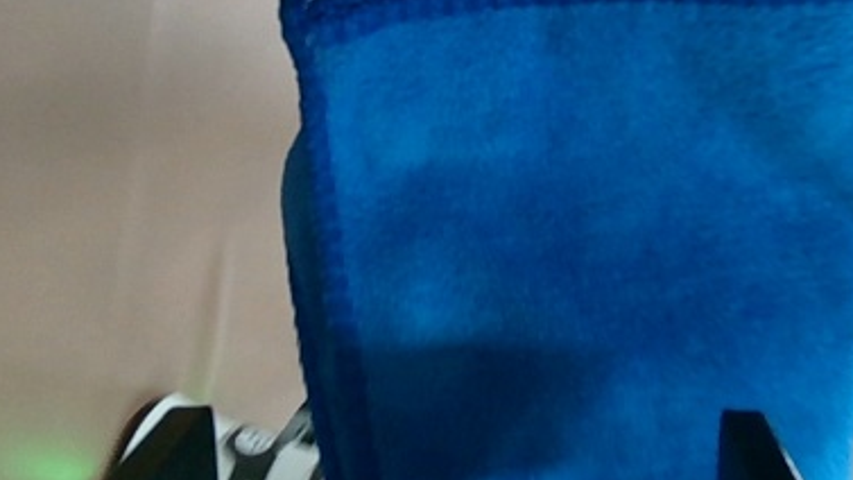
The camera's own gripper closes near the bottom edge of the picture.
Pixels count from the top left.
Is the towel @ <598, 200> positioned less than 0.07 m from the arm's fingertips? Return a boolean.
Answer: True
